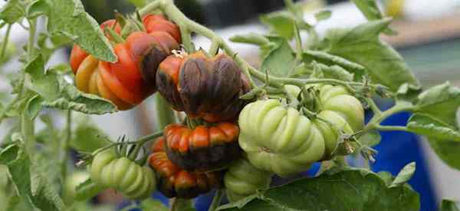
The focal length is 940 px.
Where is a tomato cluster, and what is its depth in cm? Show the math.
Location: (208, 118)
Edge pixels: (77, 86), (346, 150)
Size in pixels = sqrt((346 - 77)^2 + (150 - 86)^2) = 277 px
Physical size ≈ 21.6 cm
Depth = focal length * physical size / size in pixels = 940 * 21.6 / 277 = 73.3 cm
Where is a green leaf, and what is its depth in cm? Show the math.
Location: (371, 54)
Edge pixels: (331, 30), (418, 85)
Size in pixels = sqrt((418 - 331)^2 + (85 - 30)^2) = 103 px
Physical size ≈ 10.1 cm
Depth = focal length * physical size / size in pixels = 940 * 10.1 / 103 = 92.2 cm
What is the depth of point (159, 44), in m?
0.729
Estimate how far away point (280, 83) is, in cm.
73.8
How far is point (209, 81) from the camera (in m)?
0.698
